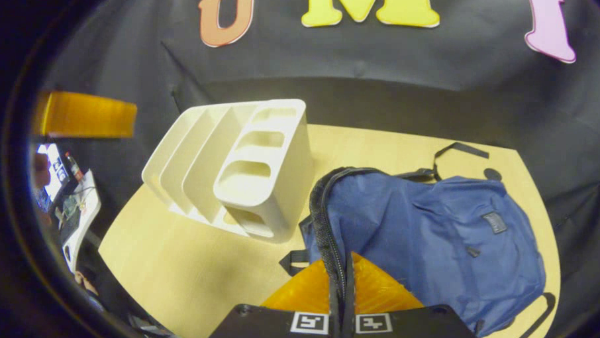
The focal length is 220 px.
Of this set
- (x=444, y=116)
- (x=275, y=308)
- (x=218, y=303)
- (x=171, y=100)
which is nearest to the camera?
(x=275, y=308)

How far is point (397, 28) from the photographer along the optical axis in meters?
0.397

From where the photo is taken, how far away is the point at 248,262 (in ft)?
1.240

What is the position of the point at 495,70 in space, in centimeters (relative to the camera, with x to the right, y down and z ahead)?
(45.0, -29.0, 31.6)

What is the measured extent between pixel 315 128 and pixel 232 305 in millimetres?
627

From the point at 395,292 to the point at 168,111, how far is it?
3.935ft

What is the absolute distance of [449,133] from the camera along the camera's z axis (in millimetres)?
529

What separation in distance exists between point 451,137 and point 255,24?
757 mm

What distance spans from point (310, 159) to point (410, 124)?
0.343m

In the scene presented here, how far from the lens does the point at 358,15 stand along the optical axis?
1.389 ft

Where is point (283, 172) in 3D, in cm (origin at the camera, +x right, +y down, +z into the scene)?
(-2.5, 0.6, 33.6)

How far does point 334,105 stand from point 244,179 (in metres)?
0.429

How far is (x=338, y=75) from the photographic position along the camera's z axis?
0.567 meters

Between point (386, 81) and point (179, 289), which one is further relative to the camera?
point (386, 81)

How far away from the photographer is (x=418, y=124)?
1.837ft

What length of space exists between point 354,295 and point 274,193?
0.759ft

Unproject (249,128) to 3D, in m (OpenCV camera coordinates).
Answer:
(-0.097, -0.088, 0.401)

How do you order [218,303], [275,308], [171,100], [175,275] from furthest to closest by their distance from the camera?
[171,100], [175,275], [218,303], [275,308]

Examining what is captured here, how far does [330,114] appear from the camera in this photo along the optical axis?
68.8 centimetres

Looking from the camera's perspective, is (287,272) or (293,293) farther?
(287,272)

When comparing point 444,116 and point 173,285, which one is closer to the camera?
point 173,285

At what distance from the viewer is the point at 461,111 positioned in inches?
17.94

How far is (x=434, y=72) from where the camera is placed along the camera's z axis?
16.57 inches
